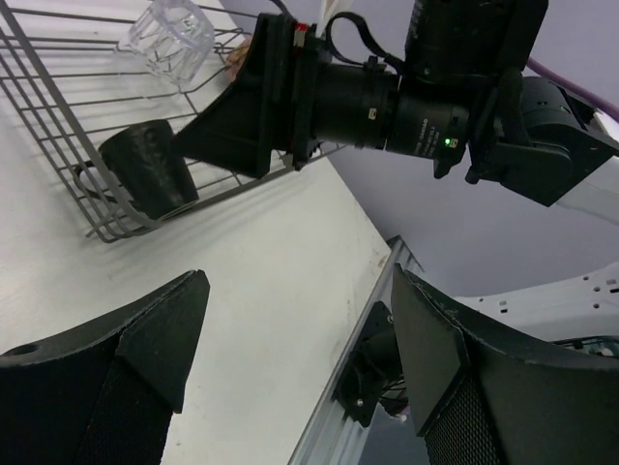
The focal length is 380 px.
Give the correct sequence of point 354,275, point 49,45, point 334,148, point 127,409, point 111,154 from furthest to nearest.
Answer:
point 334,148, point 354,275, point 49,45, point 111,154, point 127,409

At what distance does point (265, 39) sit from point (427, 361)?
0.201 m

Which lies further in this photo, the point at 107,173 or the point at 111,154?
the point at 111,154

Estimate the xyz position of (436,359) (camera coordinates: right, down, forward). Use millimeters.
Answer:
(33, 34, 102)

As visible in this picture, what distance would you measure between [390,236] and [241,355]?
1.572 ft

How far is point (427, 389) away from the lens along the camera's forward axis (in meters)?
0.108

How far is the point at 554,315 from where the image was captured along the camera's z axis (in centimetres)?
38.8

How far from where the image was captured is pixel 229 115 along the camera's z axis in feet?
0.835

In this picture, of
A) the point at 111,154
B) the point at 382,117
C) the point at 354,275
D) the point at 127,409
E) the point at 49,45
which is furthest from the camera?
the point at 354,275

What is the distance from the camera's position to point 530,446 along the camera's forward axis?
2.49 inches

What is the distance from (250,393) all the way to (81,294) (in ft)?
0.647

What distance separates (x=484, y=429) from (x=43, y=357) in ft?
0.288

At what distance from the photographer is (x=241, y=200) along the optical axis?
50.7 centimetres

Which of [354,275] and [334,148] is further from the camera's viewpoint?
[334,148]

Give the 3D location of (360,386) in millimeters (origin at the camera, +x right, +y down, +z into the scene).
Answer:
(60, 202, 506)

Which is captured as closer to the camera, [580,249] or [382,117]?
[382,117]

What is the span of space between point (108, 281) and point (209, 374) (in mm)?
133

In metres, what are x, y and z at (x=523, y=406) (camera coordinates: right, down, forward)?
(0.036, 0.030, 0.065)

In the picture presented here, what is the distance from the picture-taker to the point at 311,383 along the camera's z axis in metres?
0.476

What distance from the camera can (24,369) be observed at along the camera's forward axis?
0.060 m

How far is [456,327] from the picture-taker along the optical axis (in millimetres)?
93

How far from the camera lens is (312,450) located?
1.418ft

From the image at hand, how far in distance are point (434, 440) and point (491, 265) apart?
28.07 inches
